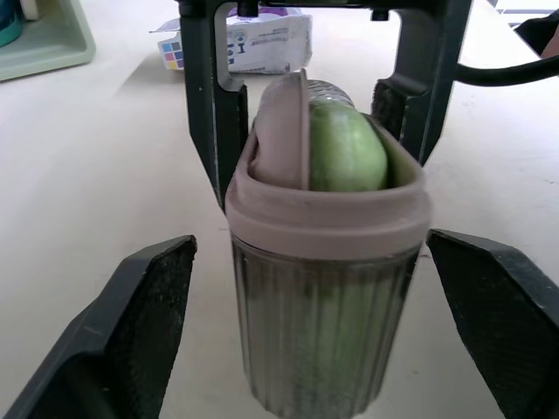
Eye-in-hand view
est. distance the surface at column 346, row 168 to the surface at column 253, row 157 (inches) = 1
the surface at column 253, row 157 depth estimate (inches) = 3
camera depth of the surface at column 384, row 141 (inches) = 3
